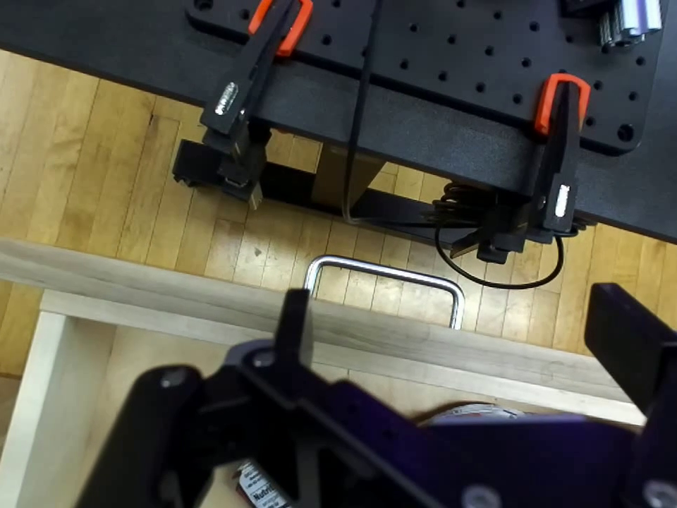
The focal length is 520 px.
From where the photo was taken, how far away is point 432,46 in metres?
0.327

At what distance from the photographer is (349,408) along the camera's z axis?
0.303 ft

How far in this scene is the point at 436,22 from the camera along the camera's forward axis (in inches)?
12.93

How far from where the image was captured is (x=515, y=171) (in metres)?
0.338

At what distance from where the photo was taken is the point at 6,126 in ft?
3.333

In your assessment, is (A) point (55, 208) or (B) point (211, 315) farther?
(A) point (55, 208)

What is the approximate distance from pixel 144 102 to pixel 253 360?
3.464 feet

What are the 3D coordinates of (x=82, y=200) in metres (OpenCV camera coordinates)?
(-0.497, -0.105, 1.018)

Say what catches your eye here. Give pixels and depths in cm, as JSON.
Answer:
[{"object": "black table", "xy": [447, 121], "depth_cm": 33.6}]

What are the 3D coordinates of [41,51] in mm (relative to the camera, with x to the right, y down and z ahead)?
(-181, -124, 321)

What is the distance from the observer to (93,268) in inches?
10.00

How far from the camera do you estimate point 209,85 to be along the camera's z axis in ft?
1.071

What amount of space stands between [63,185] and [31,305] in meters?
0.237

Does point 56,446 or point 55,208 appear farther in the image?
point 55,208

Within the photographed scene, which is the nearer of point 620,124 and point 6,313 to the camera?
point 620,124

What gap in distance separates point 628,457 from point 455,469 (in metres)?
0.029

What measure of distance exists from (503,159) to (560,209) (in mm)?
63

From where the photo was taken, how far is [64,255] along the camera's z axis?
0.254 m
